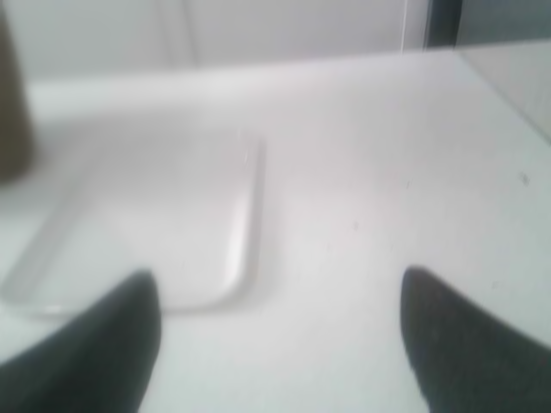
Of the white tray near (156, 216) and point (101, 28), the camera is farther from point (101, 28).
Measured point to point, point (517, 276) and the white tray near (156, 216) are 11.7 inches apart.
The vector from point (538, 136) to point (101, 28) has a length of 29.7 inches.
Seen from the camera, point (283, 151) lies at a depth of 18.8 inches.
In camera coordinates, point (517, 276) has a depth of 12.0 inches.
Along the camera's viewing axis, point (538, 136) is 17.9 inches out.
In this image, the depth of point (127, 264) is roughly 13.6 inches.
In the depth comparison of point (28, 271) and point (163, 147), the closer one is point (28, 271).
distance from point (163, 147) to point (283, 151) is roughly 5.7 inches
